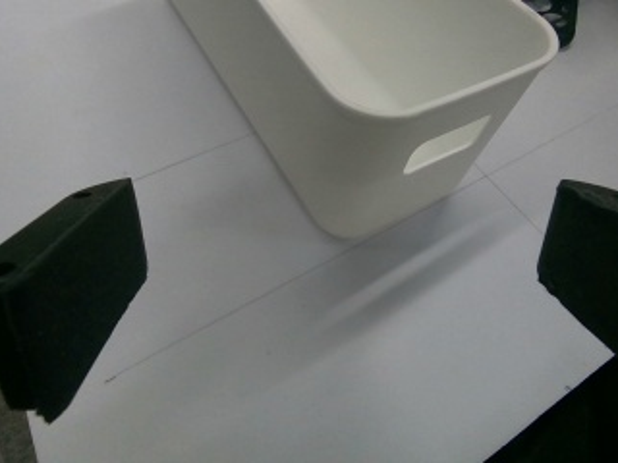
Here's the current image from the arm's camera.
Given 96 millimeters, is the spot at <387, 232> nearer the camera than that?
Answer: no
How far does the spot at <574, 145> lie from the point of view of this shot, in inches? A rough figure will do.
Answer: 10 inches
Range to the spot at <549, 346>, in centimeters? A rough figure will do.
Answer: 19 centimeters
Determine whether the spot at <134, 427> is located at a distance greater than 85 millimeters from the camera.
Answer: yes
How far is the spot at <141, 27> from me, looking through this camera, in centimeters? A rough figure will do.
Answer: 29 centimeters
